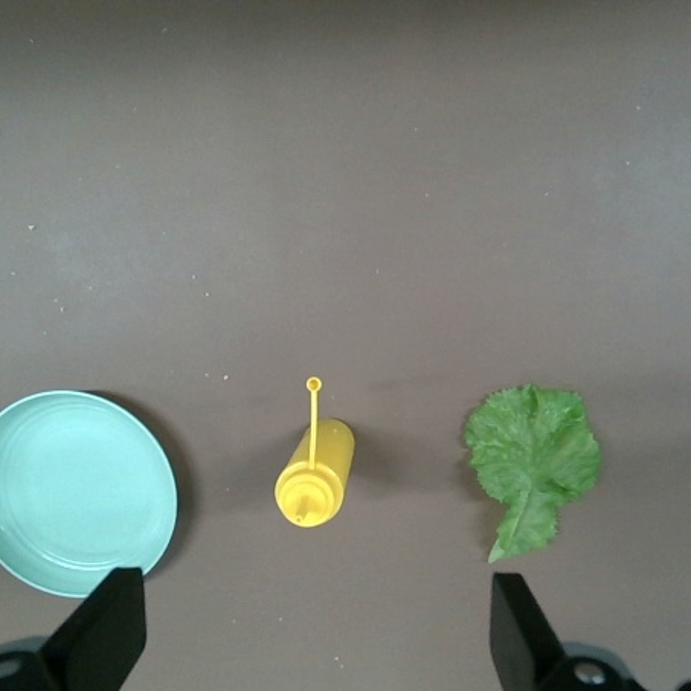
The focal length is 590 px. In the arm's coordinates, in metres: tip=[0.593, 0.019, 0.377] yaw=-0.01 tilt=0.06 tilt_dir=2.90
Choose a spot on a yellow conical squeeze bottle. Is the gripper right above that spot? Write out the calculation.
Yellow conical squeeze bottle: at (308, 491)
Where the gripper would land: (372, 391)
Error right in the picture ~ -0.038 m
Error up in the picture ~ -0.046 m
Picture right, in the arm's axes = (cos(yaw), sin(yaw)) = (cos(-0.01), sin(-0.01)) = (1.000, -0.010)
Picture up, in the arm's axes = (-sin(yaw), cos(yaw)) = (0.010, 1.000)
Move = error right * picture right + error up * picture up = -0.038 * (1.000, -0.010) + (-0.046) * (0.010, 1.000) = (-0.038, -0.046) m
Target = tip + move = (0.593, 0.019) + (-0.038, -0.046) = (0.555, -0.027) m
Distance to move = sqrt((-0.038)**2 + (-0.046)**2) = 0.060 m
Lined up (within 0.02 m)? 0.060 >= 0.02, so no
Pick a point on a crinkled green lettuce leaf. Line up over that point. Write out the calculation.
Crinkled green lettuce leaf: at (533, 446)
Where the gripper would land: (372, 391)
Error right in the picture ~ 0.145 m
Error up in the picture ~ -0.050 m
Picture right, in the arm's axes = (cos(yaw), sin(yaw)) = (cos(-0.01), sin(-0.01)) = (1.000, -0.010)
Picture up, in the arm's axes = (-sin(yaw), cos(yaw)) = (0.010, 1.000)
Move = error right * picture right + error up * picture up = 0.145 * (1.000, -0.010) + (-0.050) * (0.010, 1.000) = (0.144, -0.051) m
Target = tip + move = (0.593, 0.019) + (0.144, -0.051) = (0.737, -0.032) m
Distance to move = sqrt(0.144**2 + (-0.051)**2) = 0.153 m
Already lined up (within 0.02 m)? 0.153 >= 0.02, so no
